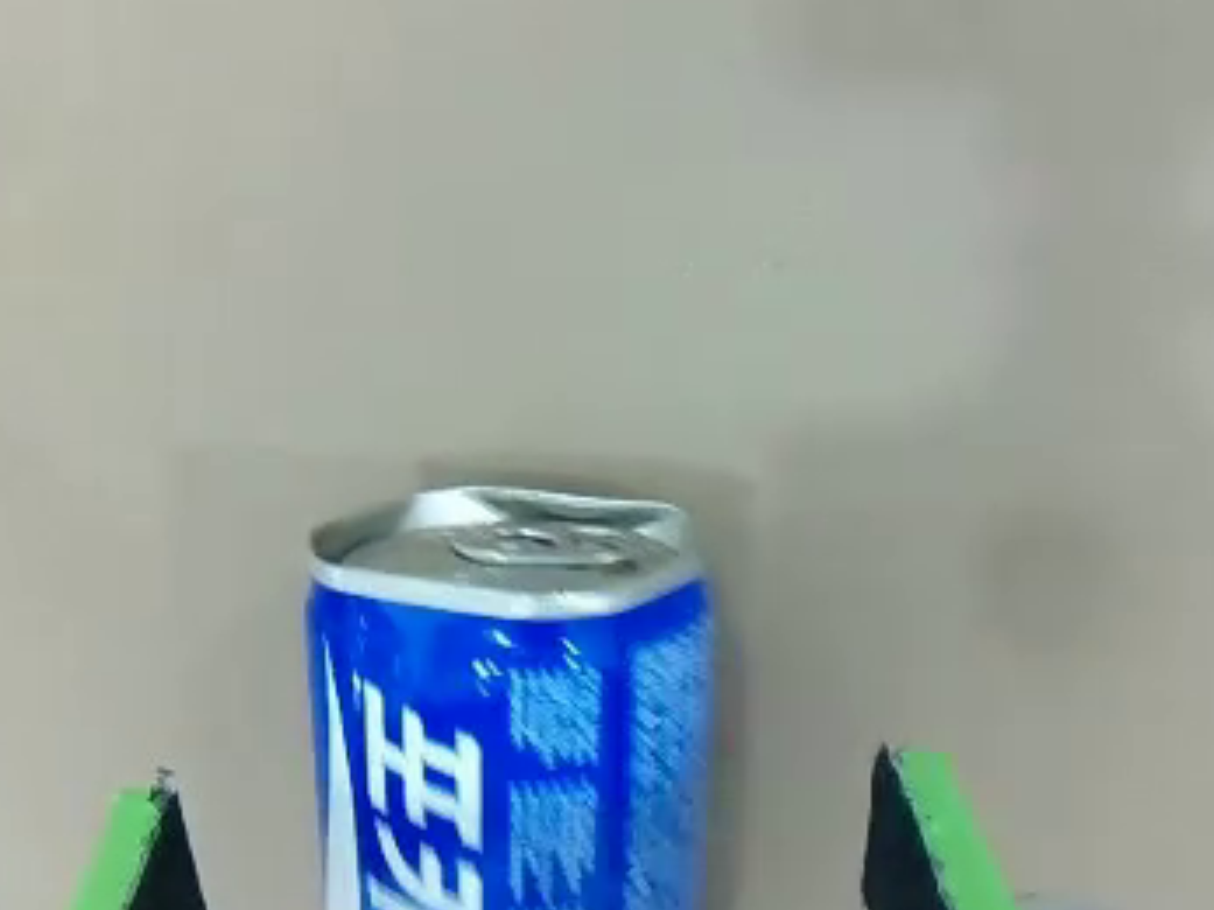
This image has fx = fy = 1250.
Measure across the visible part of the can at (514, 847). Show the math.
Real span ≈ 4.9 cm
Edge pixels: (323, 847), (701, 847)
Apparent span = 701 - 323 = 378 px
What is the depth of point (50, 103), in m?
0.197
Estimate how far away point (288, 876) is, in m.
0.212
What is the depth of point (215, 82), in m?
0.187
